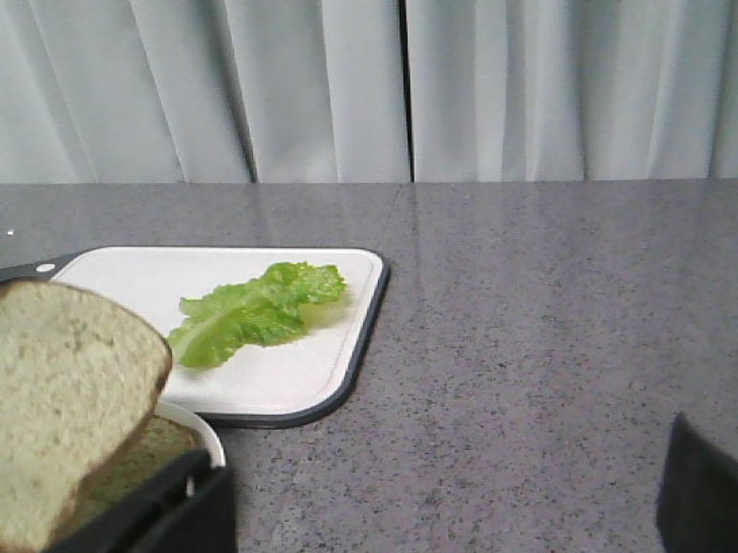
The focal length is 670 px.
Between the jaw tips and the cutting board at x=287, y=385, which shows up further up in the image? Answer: the cutting board at x=287, y=385
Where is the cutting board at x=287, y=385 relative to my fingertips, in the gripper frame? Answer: left: 104 mm; down: 142 mm; forward: 319 mm
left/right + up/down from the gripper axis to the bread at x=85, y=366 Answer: left: 188 mm; down: 83 mm
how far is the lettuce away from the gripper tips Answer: 430 mm
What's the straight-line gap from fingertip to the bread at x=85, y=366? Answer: 305 mm
